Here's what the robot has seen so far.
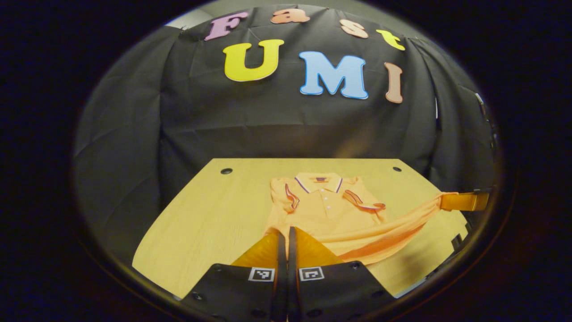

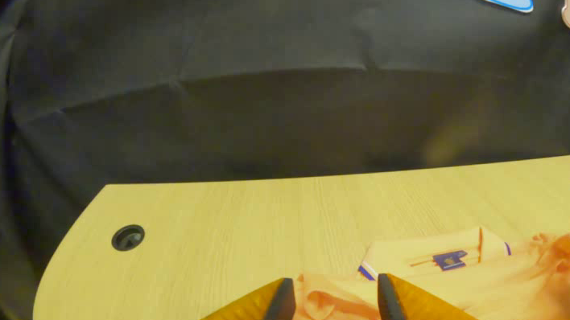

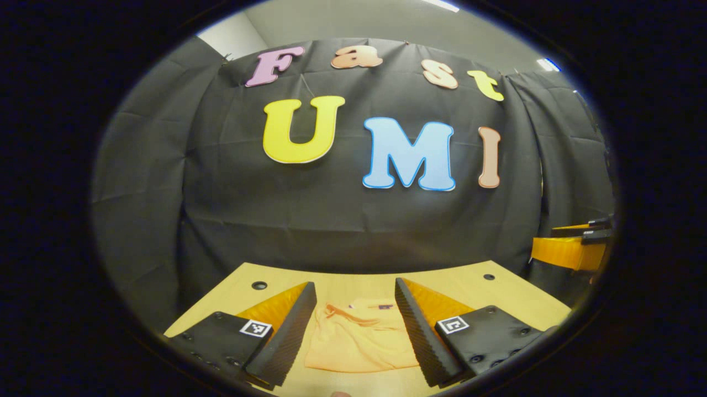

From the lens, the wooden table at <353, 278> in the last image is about 0.59 metres away.
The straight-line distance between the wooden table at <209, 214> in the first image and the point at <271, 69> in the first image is 0.77 metres.
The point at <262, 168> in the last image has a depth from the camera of 0.61 metres.
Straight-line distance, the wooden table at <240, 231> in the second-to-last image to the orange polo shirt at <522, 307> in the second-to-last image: 0.33 metres.
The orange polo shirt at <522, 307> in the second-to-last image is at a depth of 0.12 metres.
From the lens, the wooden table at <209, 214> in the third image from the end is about 0.36 metres away.
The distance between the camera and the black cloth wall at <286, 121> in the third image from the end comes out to 0.71 metres.
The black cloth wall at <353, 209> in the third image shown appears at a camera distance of 0.65 metres.
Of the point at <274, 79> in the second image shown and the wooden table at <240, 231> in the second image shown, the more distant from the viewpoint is the point at <274, 79> in the second image shown.
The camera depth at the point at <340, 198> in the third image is 0.65 metres.
